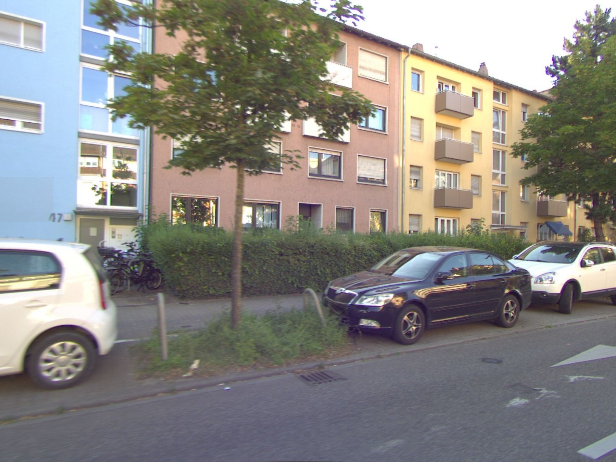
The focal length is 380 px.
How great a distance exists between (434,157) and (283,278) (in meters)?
16.5

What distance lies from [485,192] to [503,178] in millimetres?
2839

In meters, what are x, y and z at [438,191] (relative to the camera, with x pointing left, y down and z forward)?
(-7.70, -2.22, 22.46)

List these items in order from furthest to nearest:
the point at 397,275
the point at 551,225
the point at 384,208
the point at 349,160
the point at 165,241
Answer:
the point at 551,225 → the point at 384,208 → the point at 349,160 → the point at 165,241 → the point at 397,275

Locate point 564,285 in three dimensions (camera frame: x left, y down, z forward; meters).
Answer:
(-5.80, 1.19, 8.62)

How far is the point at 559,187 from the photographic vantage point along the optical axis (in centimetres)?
1149

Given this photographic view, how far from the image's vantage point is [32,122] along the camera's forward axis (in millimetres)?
13318

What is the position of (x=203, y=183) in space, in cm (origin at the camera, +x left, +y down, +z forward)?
(447, -197, 1622)

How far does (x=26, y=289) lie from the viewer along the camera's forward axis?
3.72 metres

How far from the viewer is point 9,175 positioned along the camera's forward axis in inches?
502

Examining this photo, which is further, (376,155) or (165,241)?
(376,155)

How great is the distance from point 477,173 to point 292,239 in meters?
19.7

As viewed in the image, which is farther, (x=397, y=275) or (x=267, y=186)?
(x=267, y=186)

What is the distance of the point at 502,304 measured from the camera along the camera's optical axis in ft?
24.0

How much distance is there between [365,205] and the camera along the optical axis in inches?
811

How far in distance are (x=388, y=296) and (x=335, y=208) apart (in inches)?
567

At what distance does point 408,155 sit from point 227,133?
18412mm

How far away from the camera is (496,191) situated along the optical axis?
2697cm

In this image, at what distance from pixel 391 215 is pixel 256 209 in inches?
316

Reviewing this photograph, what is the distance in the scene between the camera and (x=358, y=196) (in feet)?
66.9

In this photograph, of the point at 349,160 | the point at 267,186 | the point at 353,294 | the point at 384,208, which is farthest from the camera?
the point at 384,208

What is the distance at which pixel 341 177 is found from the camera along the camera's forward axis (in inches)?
783
